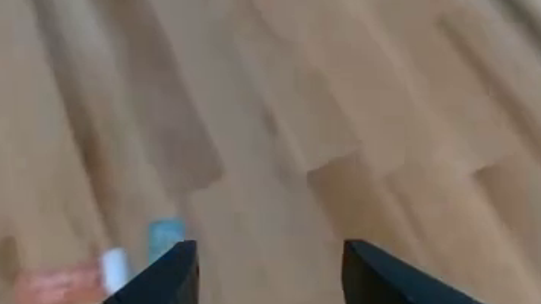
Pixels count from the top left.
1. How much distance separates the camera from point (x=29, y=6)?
383 mm
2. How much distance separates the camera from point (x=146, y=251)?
301 mm
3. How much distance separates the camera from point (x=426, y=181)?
314 mm
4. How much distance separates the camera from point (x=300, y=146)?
327 mm
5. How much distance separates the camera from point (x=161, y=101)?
344 mm
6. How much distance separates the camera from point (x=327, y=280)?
292 mm
